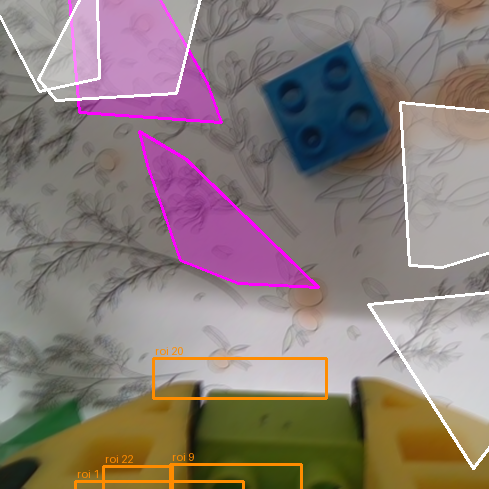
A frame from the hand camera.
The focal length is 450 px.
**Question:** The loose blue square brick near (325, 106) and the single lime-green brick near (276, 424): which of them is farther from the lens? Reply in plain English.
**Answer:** It's the loose blue square brick.

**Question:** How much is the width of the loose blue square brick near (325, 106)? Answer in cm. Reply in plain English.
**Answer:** Probably around 3.1 cm.

